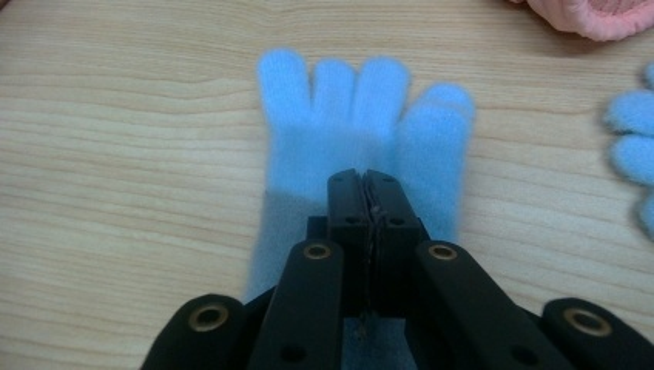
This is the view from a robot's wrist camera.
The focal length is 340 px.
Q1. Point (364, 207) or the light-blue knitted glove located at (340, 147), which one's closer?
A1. That would be point (364, 207).

